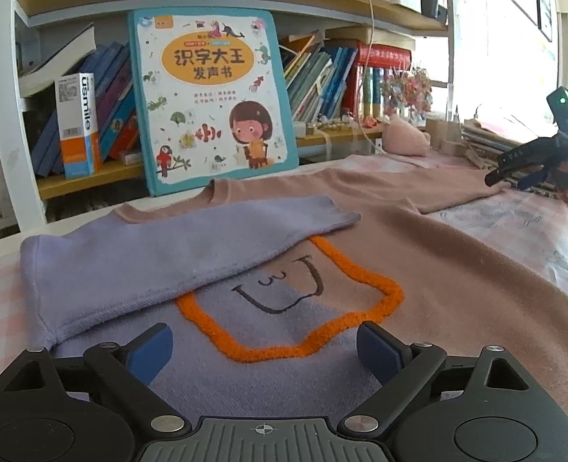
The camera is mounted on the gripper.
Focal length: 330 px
<question>Now find how far point (327, 379) is from point (262, 58). (Unit: cm) Answer in a sentence.</question>
<answer>From point (262, 58) to point (327, 379) it is 48.4 centimeters.</answer>
<question>What's the depth of point (138, 247) in this frame in cm? Answer in a sentence.</question>
<answer>The distance from the camera to point (138, 247) is 27.2 centimeters.</answer>
<question>How far is point (525, 162) to point (138, 247) in cm? Answer in a sentence.</question>
<answer>From point (525, 162) to point (138, 247) it is 44.4 centimeters.</answer>
<question>I need to know which is nearer the camera, point (327, 379) or point (402, 34). Answer in a sentence.</question>
<answer>From the camera's viewpoint, the closer of point (327, 379) and point (402, 34) is point (327, 379).</answer>
<question>Estimate the camera's range to point (525, 162). (Unit: cm) Answer in a sentence.</question>
<answer>The camera depth at point (525, 162) is 32.5 centimeters.</answer>
<question>Depth comparison between point (262, 58) and point (444, 253): which is farther? Answer in a sentence.</question>
<answer>Measured from the camera, the farther of point (262, 58) and point (444, 253) is point (262, 58).</answer>
<question>I'm checking: point (517, 351) further than 10 centimeters from the camera? Write 1 for yes and 0 for no.</question>
<answer>1</answer>
